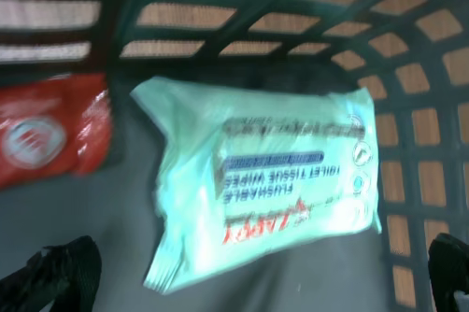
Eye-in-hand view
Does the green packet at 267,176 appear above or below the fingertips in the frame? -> above
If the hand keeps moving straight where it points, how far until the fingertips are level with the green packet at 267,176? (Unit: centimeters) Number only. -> 4.1
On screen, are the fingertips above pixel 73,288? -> yes
